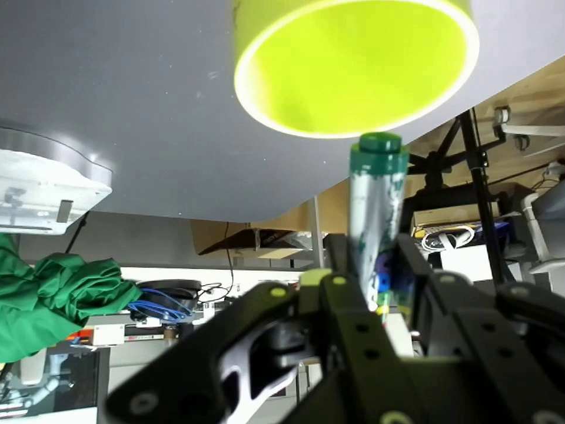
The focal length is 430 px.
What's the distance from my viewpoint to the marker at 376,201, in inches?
~5.6 in

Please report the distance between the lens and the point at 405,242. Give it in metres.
~0.155 m

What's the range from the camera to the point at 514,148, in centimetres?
~248.6 cm

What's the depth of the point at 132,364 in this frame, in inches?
~119.7 in

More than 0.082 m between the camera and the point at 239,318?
yes

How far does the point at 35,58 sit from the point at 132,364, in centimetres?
~312.6 cm

